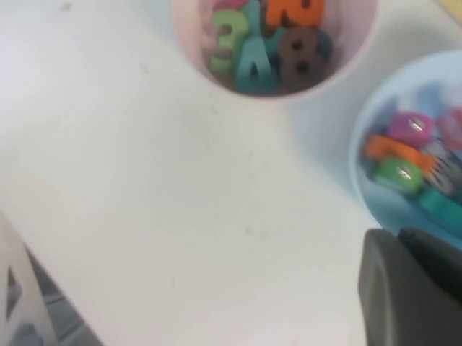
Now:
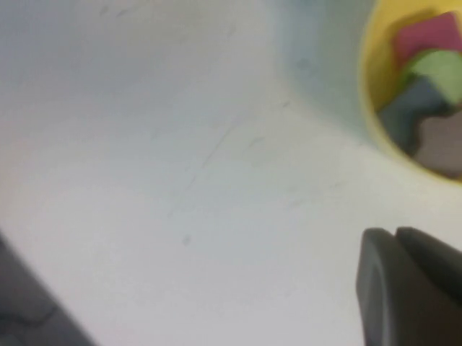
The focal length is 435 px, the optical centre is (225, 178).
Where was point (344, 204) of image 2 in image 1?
out of view
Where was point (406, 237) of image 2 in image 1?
on the gripper
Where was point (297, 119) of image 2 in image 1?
out of view
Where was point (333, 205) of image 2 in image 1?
out of view
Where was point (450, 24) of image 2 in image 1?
out of view
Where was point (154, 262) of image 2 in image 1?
out of view
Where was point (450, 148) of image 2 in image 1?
out of view
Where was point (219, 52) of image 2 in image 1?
hidden
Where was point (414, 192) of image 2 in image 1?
out of view
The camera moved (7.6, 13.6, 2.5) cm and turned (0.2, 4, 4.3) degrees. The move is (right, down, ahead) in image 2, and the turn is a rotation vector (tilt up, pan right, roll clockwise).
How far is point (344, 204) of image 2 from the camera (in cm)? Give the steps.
Same point in image 1: out of view, so can't triangulate
Estimated depth ≈ 24.4 cm
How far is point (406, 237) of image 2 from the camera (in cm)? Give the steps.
Same point in image 1: it moves with the camera, so can't triangulate
Estimated depth ≈ 10.7 cm
